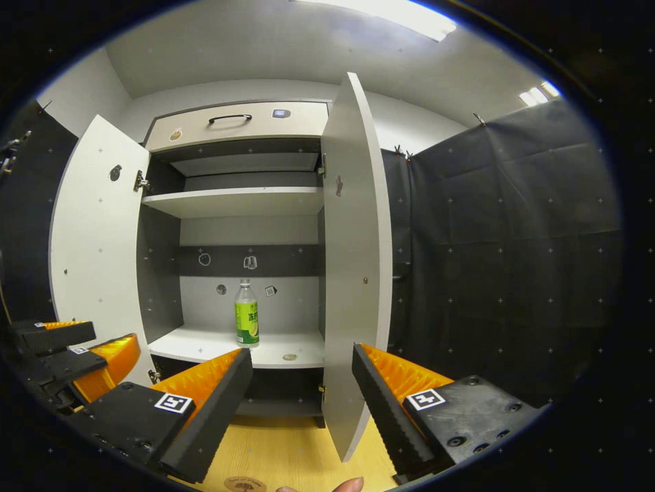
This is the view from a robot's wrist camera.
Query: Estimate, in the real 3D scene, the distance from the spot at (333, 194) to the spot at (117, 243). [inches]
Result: 18.9
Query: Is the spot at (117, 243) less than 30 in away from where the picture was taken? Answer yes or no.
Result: Yes
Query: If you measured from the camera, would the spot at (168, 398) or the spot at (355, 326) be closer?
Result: spot at (168, 398)
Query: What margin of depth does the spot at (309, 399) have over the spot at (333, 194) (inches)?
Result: 4.3
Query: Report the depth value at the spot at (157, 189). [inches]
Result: 18.8
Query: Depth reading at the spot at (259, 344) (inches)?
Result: 22.2
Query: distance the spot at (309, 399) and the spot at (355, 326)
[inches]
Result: 19.1
